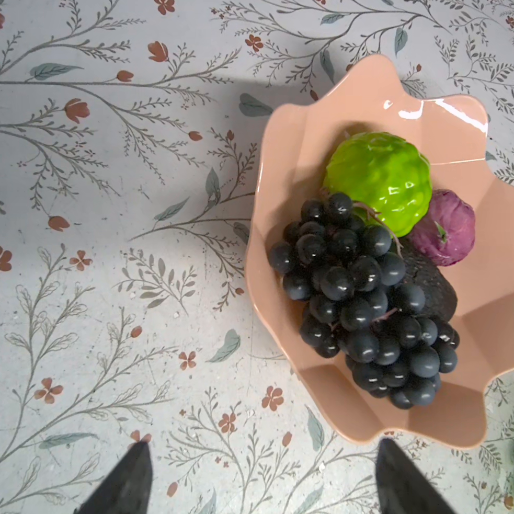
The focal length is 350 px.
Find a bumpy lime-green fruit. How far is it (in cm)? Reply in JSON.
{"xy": [378, 168], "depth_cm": 22.7}
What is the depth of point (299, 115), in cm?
23.0
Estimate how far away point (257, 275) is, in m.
0.203
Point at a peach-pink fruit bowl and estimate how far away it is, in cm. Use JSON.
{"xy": [500, 325], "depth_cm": 27.9}
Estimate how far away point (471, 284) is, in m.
0.298
